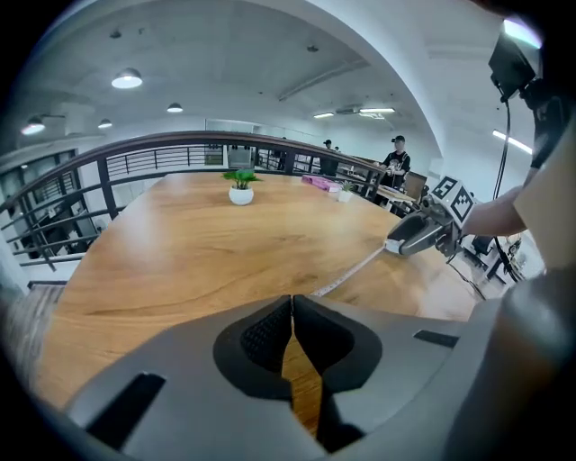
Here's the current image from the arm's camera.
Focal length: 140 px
**Find the depth of the spot at <245, 194>. (in inches) Roughly is fine. Answer in JSON.**
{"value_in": 13}

**Range to the tape (inches)? Roughly is fine. Answer in JSON.**
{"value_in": 8}

